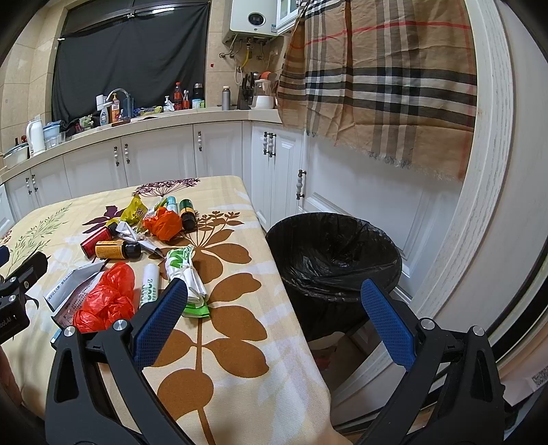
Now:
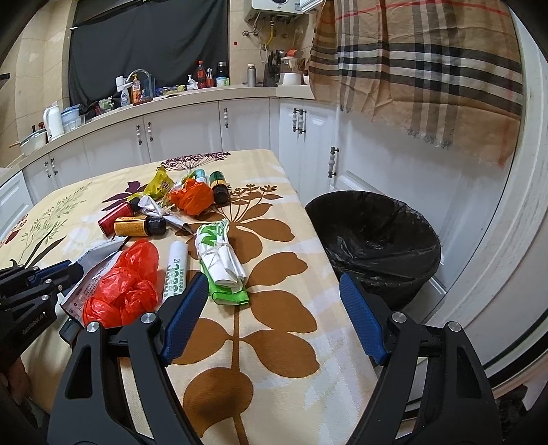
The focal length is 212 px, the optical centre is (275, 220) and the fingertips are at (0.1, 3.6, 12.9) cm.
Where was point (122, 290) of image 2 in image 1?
[105, 304]
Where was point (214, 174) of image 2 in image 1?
[183, 201]
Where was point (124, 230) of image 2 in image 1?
[104, 253]
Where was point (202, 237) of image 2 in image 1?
[171, 261]
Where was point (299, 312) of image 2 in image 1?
[252, 324]
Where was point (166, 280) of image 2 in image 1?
[141, 297]
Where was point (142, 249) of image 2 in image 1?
[121, 270]
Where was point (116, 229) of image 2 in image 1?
[97, 252]
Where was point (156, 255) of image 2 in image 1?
[132, 276]
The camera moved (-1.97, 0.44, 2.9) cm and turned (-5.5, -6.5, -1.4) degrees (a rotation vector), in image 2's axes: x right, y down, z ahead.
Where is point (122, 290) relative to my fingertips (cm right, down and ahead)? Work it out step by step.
In image 1: (105, 304)
Lens distortion: too large to triangulate
Estimated depth ≈ 10.4 cm
Right of the camera ≈ -9.7 cm
Down from the camera ≈ 4.5 cm
Offset = (right, down, depth) - fingertips = (-9.7, 4.5, 10.4) - (0.1, 3.6, 12.9) = (-9.8, 0.9, -2.5) cm
Between the fingers? no
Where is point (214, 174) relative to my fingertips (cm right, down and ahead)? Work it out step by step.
In image 1: (183, 201)
Lens distortion: small
Corrected for the turn = (183, 201) rotated by (5.5, 6.5, 1.4) degrees = (210, 180)
Shift in y = 180 - 174 = 6 px, too small to triangulate
Estimated depth ≈ 30.1 cm
Right of the camera ≈ -9.0 cm
Down from the camera ≈ -6.9 cm
Offset = (right, down, depth) - fingertips = (-9.0, -6.9, 30.1) - (0.1, 3.6, 12.9) = (-9.1, -10.5, 17.2) cm
Between the fingers? no
